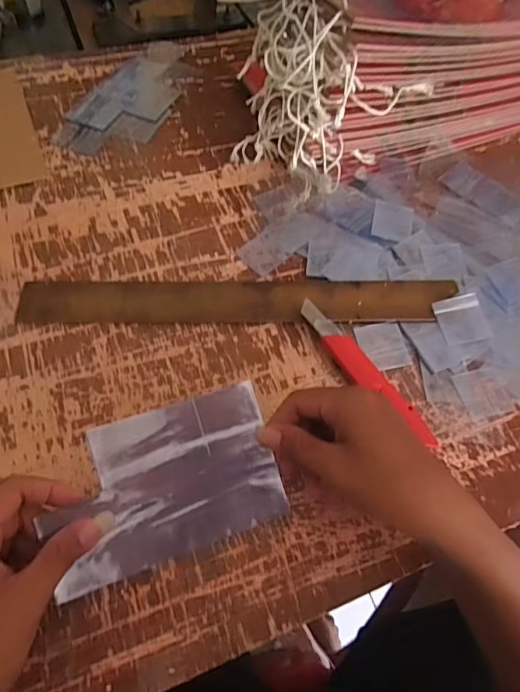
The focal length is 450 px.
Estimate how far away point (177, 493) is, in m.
0.336
